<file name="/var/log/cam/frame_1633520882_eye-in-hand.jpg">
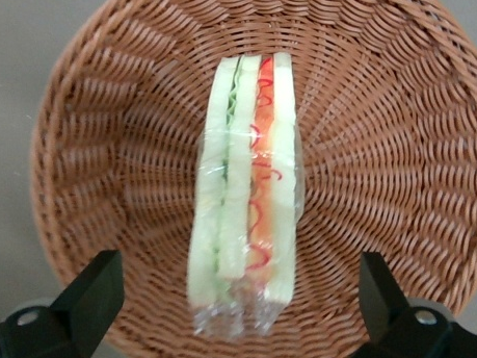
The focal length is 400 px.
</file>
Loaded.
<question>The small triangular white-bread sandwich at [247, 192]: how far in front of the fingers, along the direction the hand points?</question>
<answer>37 millimeters.</answer>
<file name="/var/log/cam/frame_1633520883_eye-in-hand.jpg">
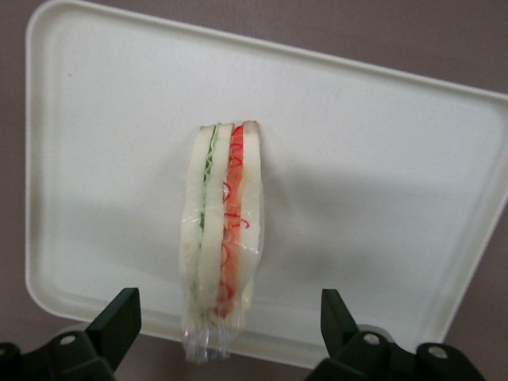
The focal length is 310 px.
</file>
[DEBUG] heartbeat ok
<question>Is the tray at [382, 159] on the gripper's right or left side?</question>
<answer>Right.</answer>
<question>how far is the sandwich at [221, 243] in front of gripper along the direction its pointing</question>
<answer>13 millimeters.</answer>
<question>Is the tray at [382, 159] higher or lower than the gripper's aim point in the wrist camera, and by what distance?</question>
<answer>66 millimeters up.</answer>
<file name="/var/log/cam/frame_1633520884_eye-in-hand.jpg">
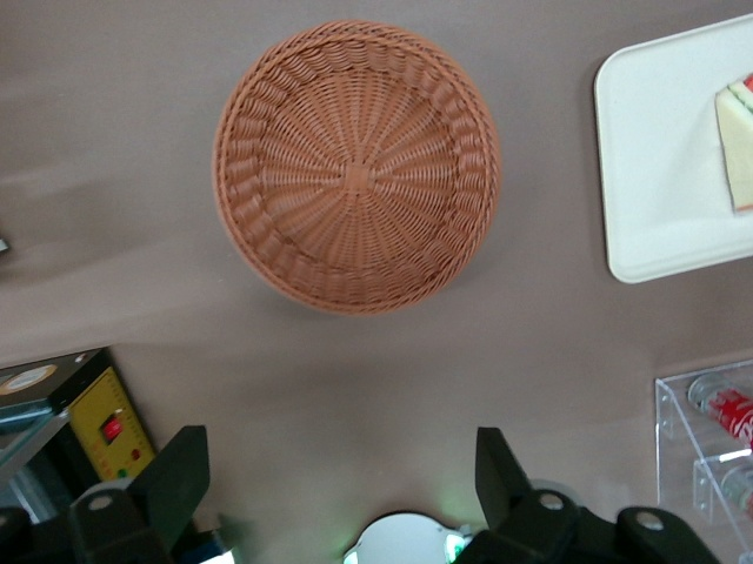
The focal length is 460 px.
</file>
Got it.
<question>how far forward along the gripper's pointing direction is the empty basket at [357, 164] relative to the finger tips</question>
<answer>359 millimeters.</answer>
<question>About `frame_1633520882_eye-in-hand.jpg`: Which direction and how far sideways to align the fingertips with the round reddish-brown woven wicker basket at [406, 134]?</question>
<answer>106 millimeters to the right.</answer>
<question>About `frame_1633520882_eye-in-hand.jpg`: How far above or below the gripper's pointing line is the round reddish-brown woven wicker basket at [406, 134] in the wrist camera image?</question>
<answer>28 millimeters up.</answer>
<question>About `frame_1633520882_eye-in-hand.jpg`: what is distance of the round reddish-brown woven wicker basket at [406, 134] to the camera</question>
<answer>282 millimeters.</answer>
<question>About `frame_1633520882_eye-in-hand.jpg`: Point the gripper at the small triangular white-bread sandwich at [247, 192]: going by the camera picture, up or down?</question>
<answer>Up.</answer>
